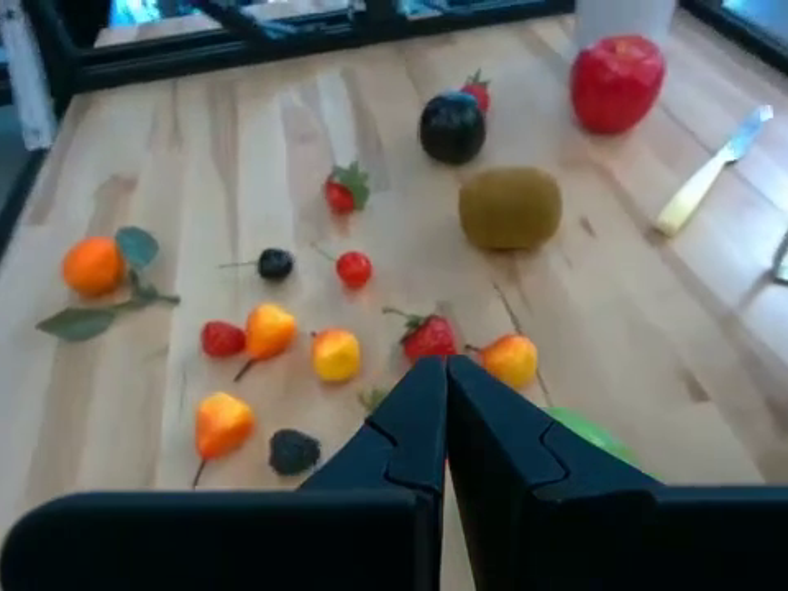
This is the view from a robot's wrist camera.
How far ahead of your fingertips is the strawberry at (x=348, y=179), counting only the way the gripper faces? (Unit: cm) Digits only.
31.8

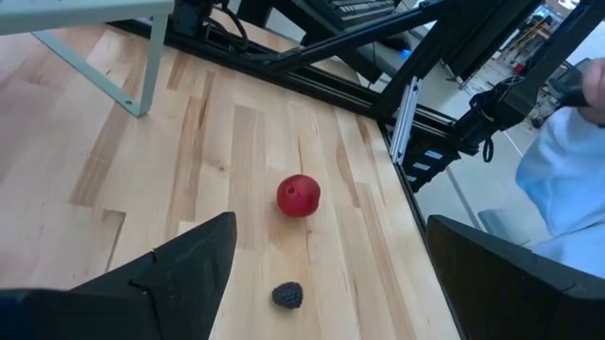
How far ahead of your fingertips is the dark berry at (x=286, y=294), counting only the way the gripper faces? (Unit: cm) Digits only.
11.6

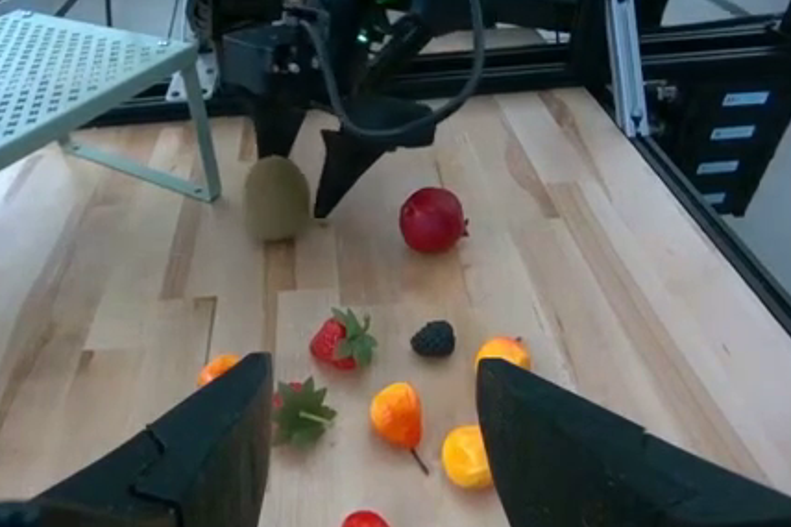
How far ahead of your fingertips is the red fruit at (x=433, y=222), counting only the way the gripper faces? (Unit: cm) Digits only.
31.5

